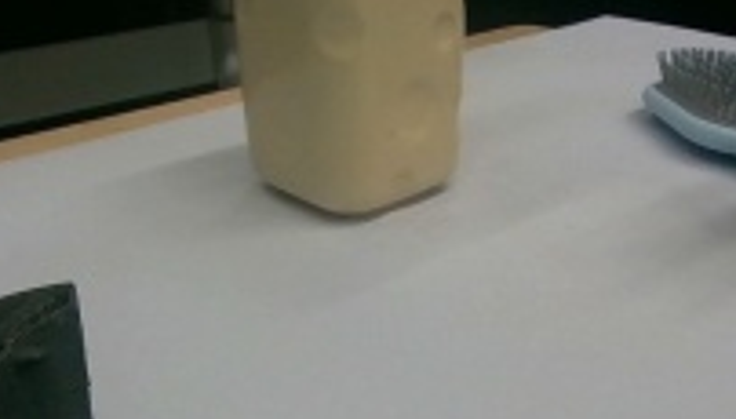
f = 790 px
Query: Depth reading at the hairbrush located at <734, 100>? Roughly is fine. Don't use digits.
Result: forty-three centimetres
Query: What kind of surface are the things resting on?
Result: They are resting on a flat white surface, with a tan edge visible along its far side.
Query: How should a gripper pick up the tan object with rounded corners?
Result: Grip it gently by opposite sides, keeping it upright
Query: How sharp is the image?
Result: Rather blurry and low in detail
